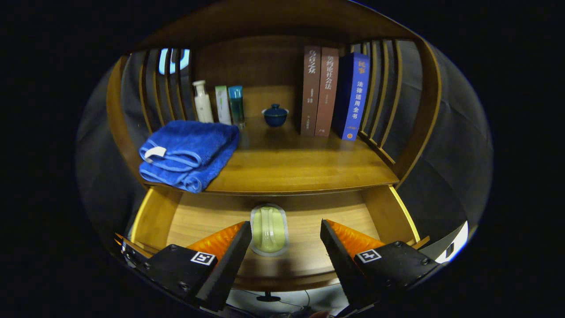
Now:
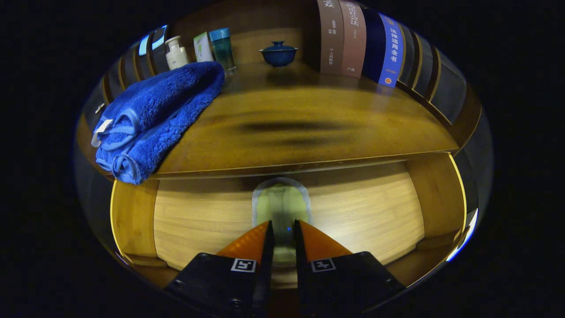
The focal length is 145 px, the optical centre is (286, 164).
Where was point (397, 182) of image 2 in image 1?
[353, 210]
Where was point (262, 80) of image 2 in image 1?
[263, 137]
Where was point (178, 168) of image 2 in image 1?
[219, 189]
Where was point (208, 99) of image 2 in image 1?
[231, 152]
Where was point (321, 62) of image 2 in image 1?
[301, 126]
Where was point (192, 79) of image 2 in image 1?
[224, 140]
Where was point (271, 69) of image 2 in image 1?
[269, 128]
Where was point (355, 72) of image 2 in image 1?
[325, 132]
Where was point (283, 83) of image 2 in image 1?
[275, 144]
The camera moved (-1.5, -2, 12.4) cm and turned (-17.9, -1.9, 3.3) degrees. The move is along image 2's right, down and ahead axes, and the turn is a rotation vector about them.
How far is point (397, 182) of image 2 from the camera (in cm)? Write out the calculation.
Match in image 1: (353, 210)
Lens distortion: too large to triangulate
Estimated depth ≈ 19.2 cm
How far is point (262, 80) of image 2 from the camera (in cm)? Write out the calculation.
Match in image 1: (263, 137)
Lens distortion: too large to triangulate
Estimated depth ≈ 17.6 cm
